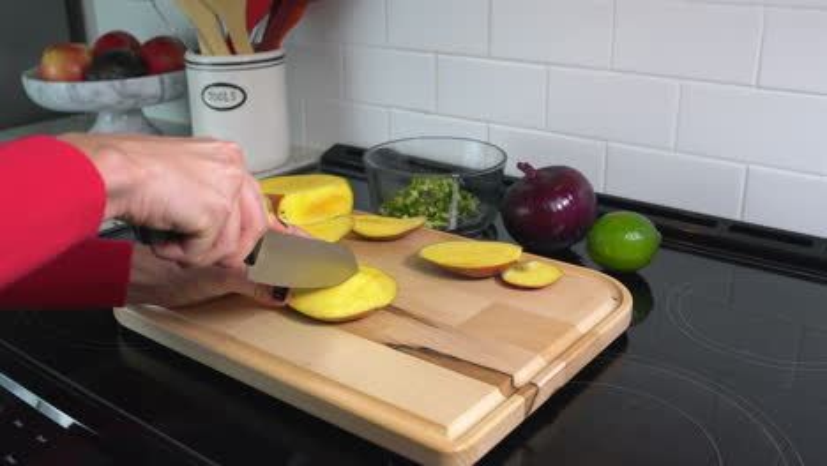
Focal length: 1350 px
Please estimate the real-world length of the mango half @ (347, 297), taking its longest visible dimension. [m]
0.1 m
Is the lime @ (622, 240) more than 0.03 m wide, edge to edge? Yes or no?
yes
Check whether the utensil holder @ (242, 105) measures more than 0.07 m from side to side. Yes or no?
yes
Tell me: the utensil holder @ (242, 105) or the knife @ (287, 260), which is nearer the camera?
the knife
What distance is the glass bowl @ (437, 180) from the camera at in m?
1.5 m
In this image, is the knife @ (287, 260) narrower than 0.02 m? Yes or no?
no
